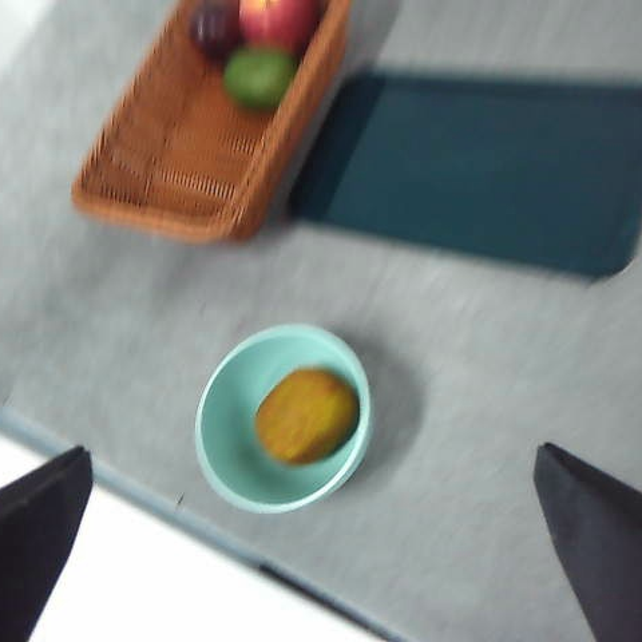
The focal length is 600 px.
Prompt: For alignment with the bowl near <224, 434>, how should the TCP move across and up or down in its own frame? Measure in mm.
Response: It's 61 millimeters to the left and 151 millimeters down.

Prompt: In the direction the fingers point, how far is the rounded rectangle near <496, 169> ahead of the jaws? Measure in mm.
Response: About 355 millimeters, forward only.

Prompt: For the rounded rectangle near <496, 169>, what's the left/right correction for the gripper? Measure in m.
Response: My estimate is 0.136 meters to the right.

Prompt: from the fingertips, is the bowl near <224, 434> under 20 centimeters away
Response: Nope.

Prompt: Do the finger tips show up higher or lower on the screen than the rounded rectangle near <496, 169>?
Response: In the frame, the finger tips appear lower than the rounded rectangle near <496, 169>.

